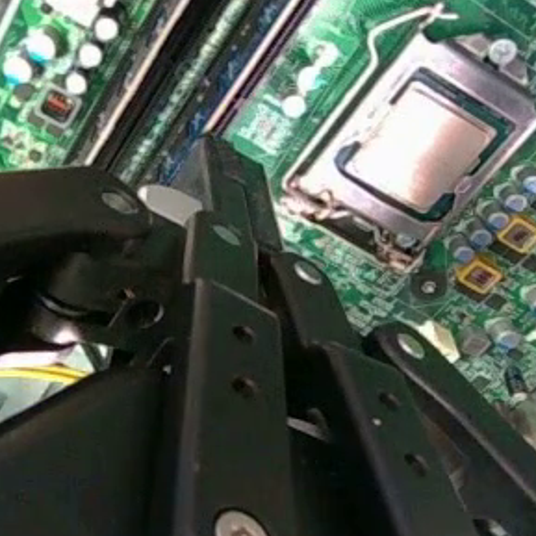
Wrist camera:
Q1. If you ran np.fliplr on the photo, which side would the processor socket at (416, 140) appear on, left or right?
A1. left

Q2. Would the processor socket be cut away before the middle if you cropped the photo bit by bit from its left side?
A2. no

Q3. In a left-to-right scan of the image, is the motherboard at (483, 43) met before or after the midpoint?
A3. after

